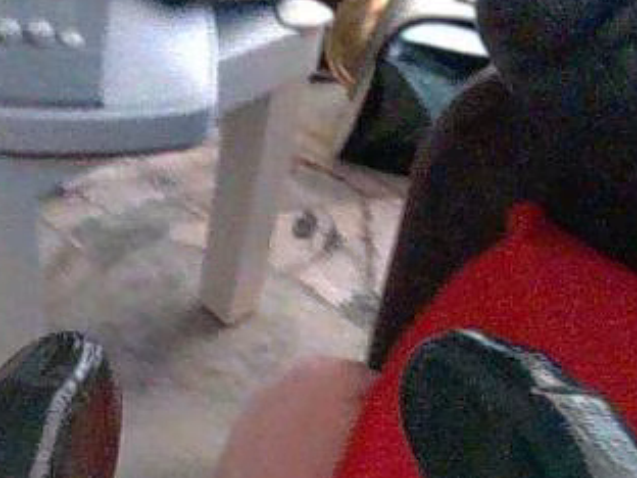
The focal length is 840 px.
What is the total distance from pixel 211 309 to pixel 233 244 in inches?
3.93

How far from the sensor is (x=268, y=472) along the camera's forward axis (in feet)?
1.47

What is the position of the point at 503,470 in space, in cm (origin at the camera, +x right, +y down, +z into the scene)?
(1.7, 2.2, 7.8)

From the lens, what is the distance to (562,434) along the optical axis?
0.07m

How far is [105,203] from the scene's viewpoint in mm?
980

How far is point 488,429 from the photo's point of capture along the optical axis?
0.08m

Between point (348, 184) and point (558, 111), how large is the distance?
0.77 meters

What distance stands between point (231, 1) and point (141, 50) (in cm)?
13.3

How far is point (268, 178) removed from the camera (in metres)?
0.78

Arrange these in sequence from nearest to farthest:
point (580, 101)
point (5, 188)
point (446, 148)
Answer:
1. point (580, 101)
2. point (446, 148)
3. point (5, 188)

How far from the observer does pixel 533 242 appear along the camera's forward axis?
359 mm

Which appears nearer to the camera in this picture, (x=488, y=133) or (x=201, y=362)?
(x=488, y=133)

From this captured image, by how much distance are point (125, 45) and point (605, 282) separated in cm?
32.1

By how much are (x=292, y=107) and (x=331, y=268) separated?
27.7cm

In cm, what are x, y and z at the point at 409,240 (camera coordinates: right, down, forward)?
(4.6, 0.1, 45.0)

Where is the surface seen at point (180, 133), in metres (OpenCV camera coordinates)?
(-0.085, -0.064, 0.502)

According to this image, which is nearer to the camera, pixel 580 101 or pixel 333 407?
pixel 580 101

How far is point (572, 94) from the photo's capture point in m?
0.32

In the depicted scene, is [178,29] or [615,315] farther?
[178,29]

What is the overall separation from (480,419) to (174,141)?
440 millimetres

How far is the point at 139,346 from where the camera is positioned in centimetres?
83.5

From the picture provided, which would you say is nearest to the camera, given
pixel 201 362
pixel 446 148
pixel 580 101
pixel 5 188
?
pixel 580 101

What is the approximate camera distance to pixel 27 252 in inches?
21.82
